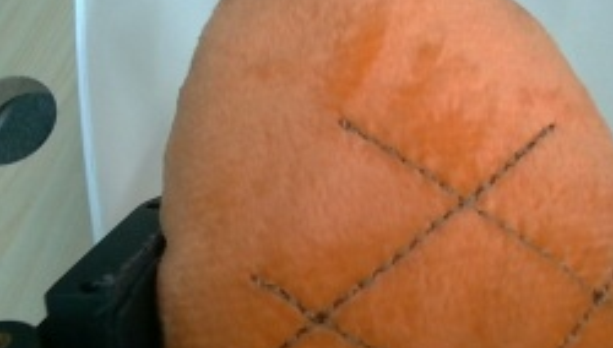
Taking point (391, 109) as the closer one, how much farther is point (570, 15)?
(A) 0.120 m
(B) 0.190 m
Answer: (B)
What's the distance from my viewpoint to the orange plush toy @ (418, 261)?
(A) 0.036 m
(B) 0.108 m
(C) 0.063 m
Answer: (C)
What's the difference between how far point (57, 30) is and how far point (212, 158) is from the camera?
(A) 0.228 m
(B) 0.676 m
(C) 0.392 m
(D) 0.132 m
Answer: (A)
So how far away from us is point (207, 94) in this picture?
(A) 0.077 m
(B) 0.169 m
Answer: (A)
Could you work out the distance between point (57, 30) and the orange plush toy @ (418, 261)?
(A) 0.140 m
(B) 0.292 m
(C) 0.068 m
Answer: (B)
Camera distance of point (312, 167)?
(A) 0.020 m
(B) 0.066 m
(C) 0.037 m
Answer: (B)
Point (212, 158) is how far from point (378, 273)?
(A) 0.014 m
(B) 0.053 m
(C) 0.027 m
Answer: (C)
